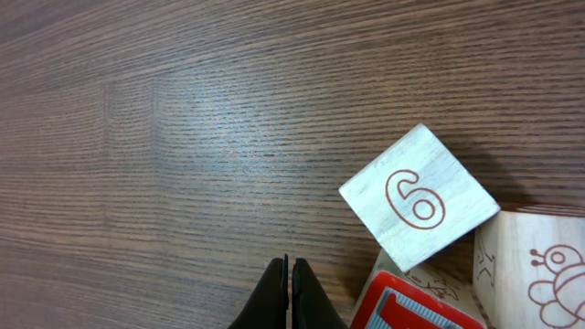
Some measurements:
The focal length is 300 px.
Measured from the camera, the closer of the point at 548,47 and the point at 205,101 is the point at 548,47.
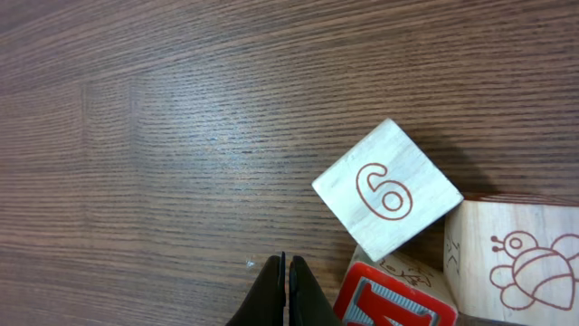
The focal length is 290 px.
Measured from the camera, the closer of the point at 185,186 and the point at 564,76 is the point at 564,76.
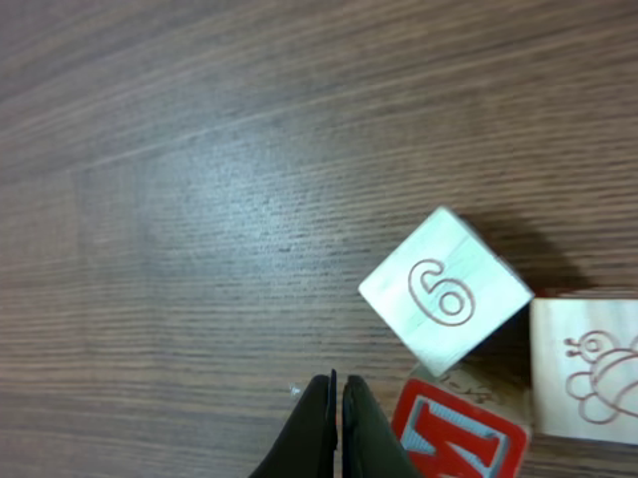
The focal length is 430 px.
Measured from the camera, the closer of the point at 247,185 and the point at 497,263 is the point at 497,263.
